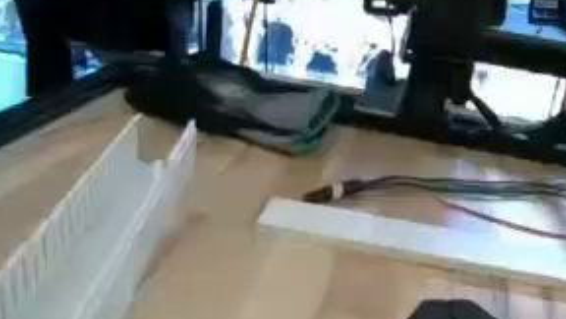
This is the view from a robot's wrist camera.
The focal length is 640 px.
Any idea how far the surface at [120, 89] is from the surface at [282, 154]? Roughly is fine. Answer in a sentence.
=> Taking depth into account, the surface at [120, 89] and the surface at [282, 154] are 28 centimetres apart.
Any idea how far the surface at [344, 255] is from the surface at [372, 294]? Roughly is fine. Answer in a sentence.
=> Taking depth into account, the surface at [344, 255] and the surface at [372, 294] are 6 centimetres apart.
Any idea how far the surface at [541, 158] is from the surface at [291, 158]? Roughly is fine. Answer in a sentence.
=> Taking depth into account, the surface at [541, 158] and the surface at [291, 158] are 33 centimetres apart.
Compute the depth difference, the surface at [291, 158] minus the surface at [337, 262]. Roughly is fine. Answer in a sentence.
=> Relative to the camera, the surface at [291, 158] is deeper than the surface at [337, 262] by 22 centimetres.
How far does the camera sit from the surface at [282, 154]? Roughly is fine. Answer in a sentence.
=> The surface at [282, 154] appears at a camera distance of 70 centimetres.
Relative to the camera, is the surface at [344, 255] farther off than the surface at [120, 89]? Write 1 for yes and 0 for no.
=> 0
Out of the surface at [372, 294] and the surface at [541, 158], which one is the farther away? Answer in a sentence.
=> Depth comparison of the surface at [372, 294] and the surface at [541, 158]: the farther is the surface at [541, 158].
